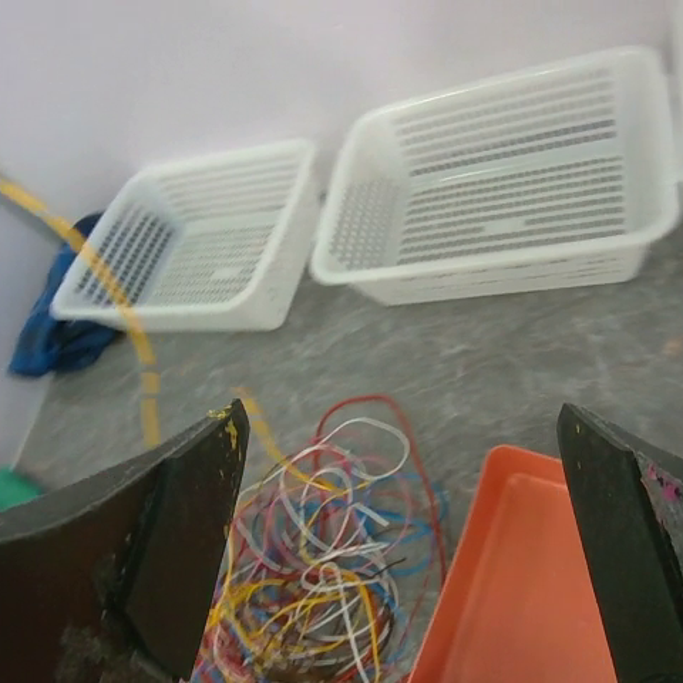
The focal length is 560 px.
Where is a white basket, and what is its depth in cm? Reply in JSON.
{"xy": [527, 181], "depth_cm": 65.3}
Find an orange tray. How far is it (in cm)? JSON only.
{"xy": [517, 618], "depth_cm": 42.5}
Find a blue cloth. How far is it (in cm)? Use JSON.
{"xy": [51, 345], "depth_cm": 75.5}
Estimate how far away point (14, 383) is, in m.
0.833
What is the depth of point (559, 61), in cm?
59.1
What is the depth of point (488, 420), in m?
0.523
